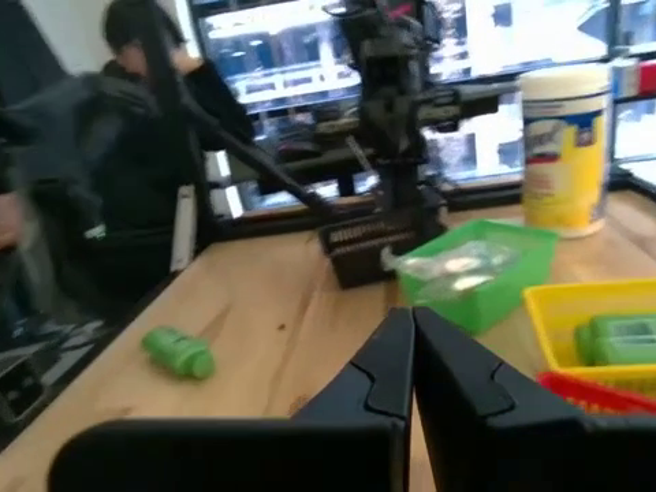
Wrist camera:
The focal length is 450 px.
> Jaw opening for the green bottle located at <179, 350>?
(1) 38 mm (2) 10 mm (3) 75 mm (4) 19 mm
1
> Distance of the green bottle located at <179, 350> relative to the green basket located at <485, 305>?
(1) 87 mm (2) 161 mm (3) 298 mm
3
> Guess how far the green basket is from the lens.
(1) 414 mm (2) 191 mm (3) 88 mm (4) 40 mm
1
